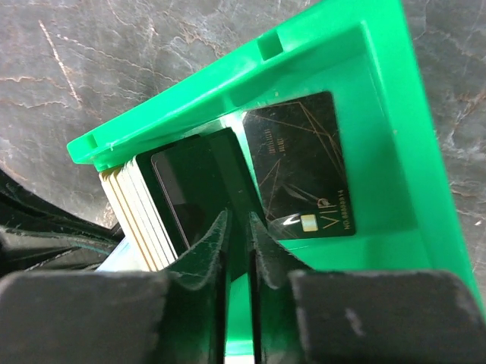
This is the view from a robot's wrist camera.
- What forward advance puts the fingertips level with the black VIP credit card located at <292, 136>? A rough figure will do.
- Projected onto the approach axis, the distance from the fingertips to the black VIP credit card located at <292, 136> comes to 5 centimeters.
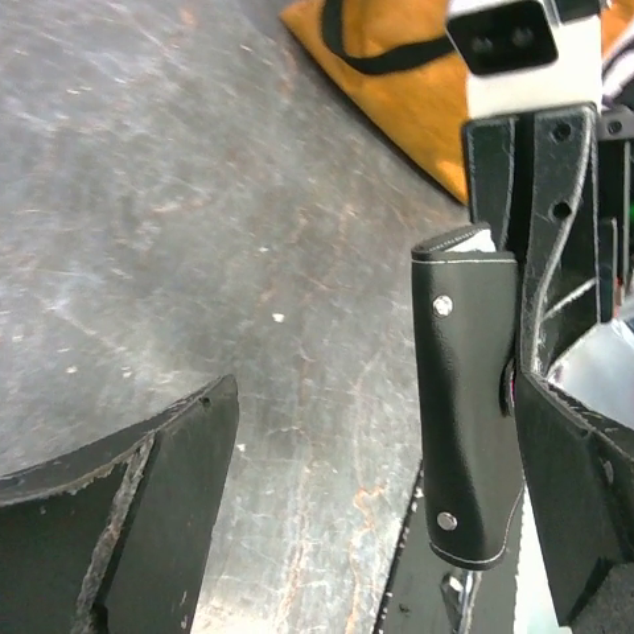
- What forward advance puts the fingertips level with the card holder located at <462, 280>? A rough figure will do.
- Projected onto the approach axis, the distance from the fingertips to the card holder located at <462, 280> comes to 3 centimeters.
